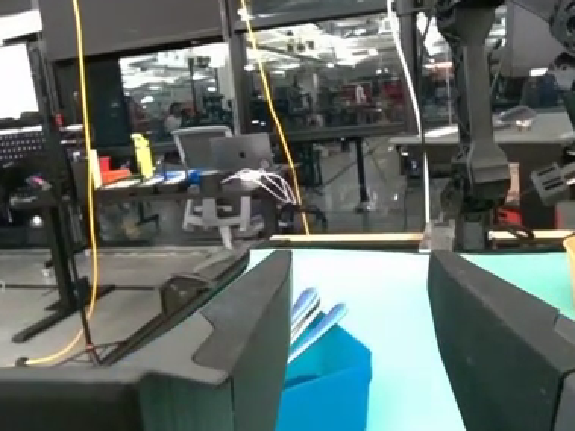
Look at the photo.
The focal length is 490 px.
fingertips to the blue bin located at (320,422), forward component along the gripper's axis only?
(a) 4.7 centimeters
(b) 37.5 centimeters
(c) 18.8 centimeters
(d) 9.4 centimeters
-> (c) 18.8 centimeters
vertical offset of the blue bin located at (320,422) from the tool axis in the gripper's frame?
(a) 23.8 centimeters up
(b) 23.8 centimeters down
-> (b) 23.8 centimeters down
